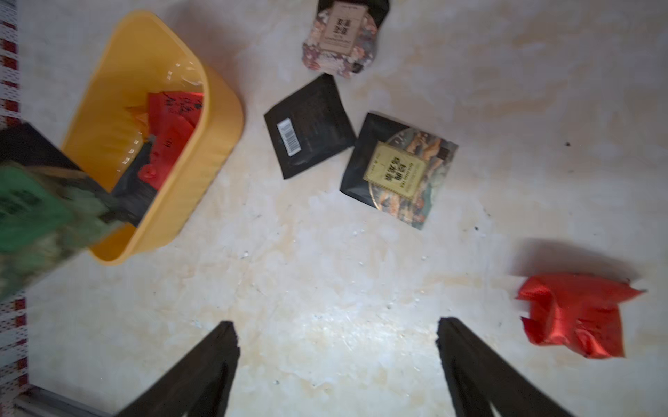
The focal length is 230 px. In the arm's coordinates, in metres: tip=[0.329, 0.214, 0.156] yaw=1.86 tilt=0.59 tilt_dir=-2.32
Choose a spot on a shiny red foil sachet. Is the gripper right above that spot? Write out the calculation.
Shiny red foil sachet: pixel (574, 319)
Where the gripper would land: (383, 266)
Error right in the picture ≈ 0.130 m
Error up in the picture ≈ -0.017 m
Picture right, in the arm's axes = (cos(yaw), sin(yaw)) = (cos(1.86), sin(1.86)) = (-0.285, 0.958)
Picture up, in the arm's axes = (-sin(yaw), cos(yaw)) = (-0.958, -0.285)
Move = error right * picture right + error up * picture up = 0.130 * (-0.285, 0.958) + (-0.017) * (-0.958, -0.285) = (-0.021, 0.129) m
New position = tip + move = (0.329, 0.214) + (-0.021, 0.129) = (0.308, 0.343) m
Distance to move = sqrt((-0.021)^2 + 0.129^2) = 0.131 m
Lined up (within 0.02 m)? 0.131 >= 0.02, so no
